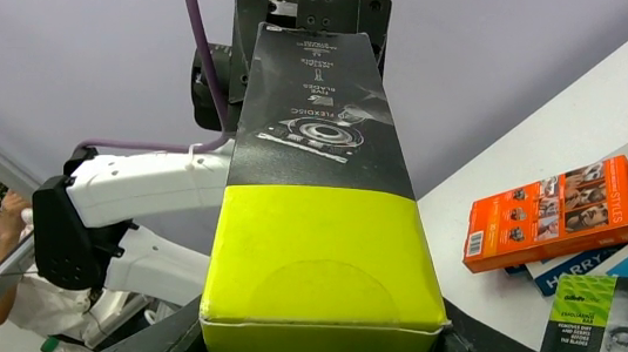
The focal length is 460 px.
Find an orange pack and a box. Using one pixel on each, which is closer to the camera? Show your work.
Orange pack: pixel (599, 204), depth ≈ 45.0 cm
Box: pixel (322, 295), depth ≈ 9.8 cm
Comparison: 9.8 < 45.0
Answer: box
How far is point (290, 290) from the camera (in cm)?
9.8
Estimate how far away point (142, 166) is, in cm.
43.6
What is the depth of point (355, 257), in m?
0.11
